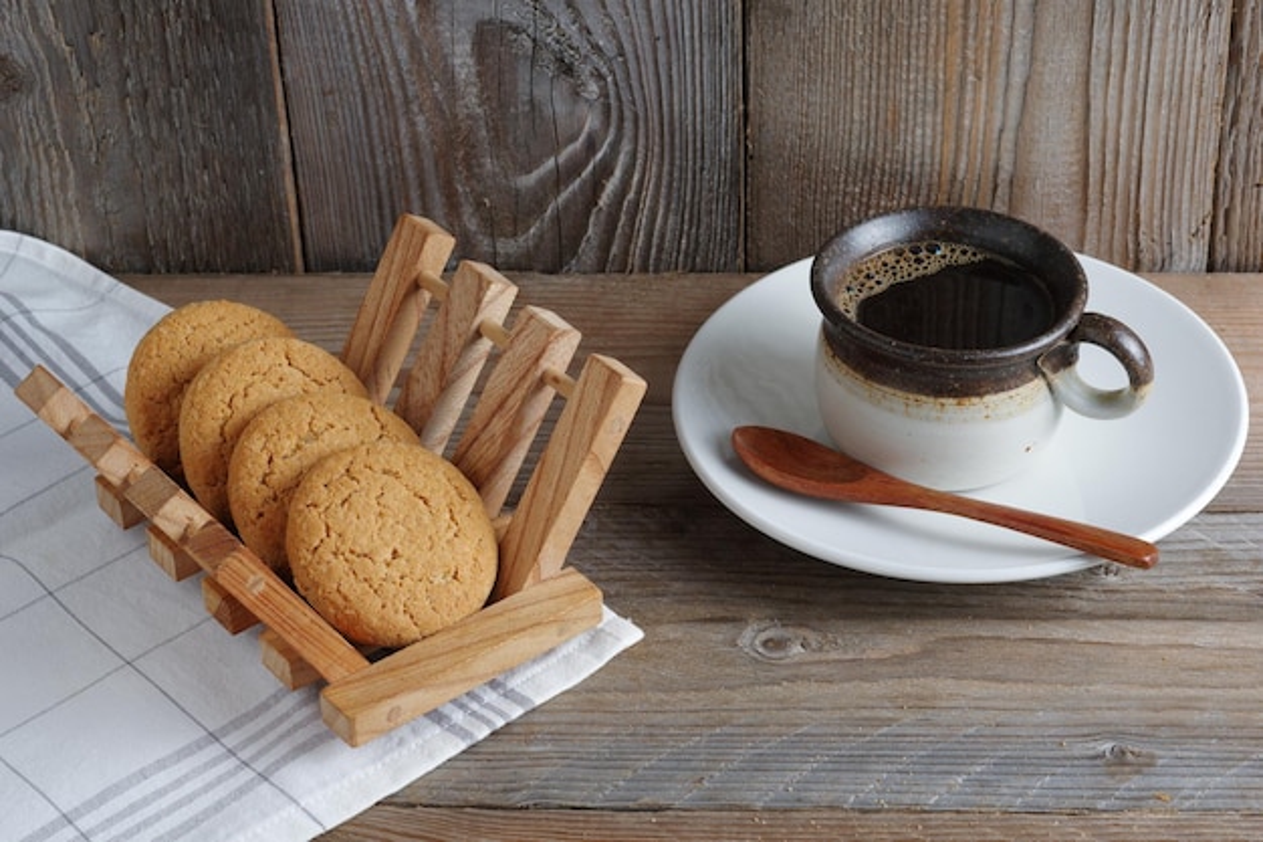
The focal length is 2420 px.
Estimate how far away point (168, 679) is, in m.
0.767
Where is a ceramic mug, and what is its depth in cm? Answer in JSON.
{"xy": [957, 346], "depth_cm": 80.3}
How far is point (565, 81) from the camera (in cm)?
94.0
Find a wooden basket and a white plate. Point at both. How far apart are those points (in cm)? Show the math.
Wooden basket: at (434, 416), depth ~ 81.5 cm
White plate: at (1064, 483), depth ~ 81.4 cm
Offset in the image plane ~ 21.3 cm
Depth offset = 81.5 - 81.4 = 0.1 cm
Total distance = sqrt(offset in the image plane**2 + depth offset**2) = sqrt(21.3**2 + 0.1**2) = 21.3 cm
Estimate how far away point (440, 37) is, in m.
0.933
